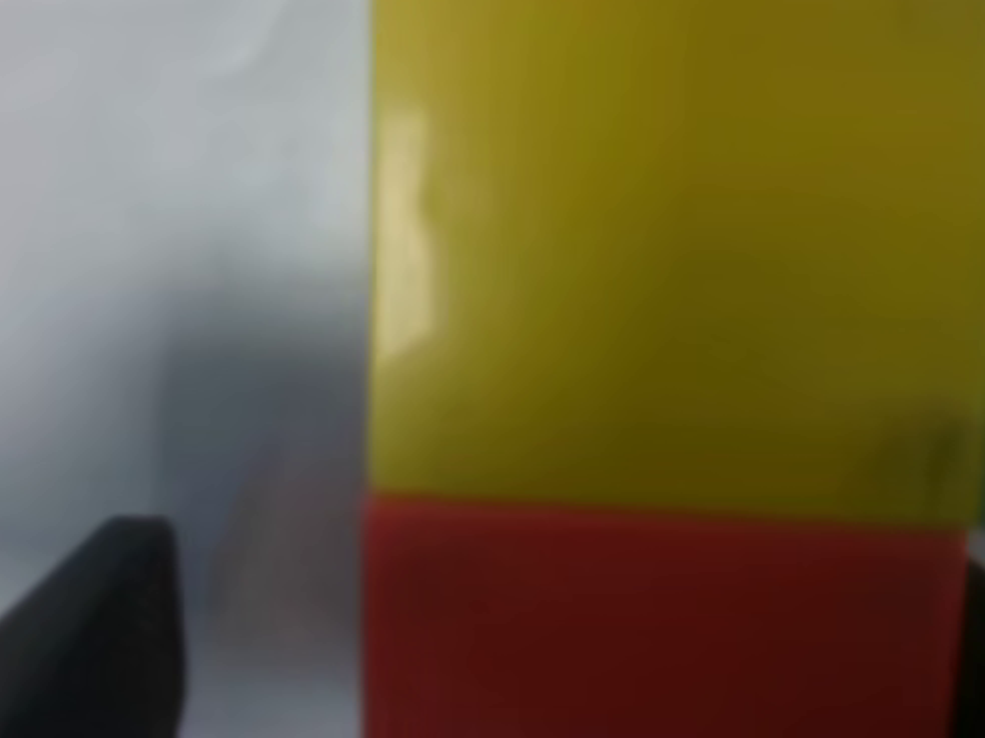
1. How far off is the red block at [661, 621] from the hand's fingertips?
Roughly 4.0 cm.
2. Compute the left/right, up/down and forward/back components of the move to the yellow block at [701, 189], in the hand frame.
1.2 cm right, 4.9 cm up and 2.9 cm back in the gripper frame.
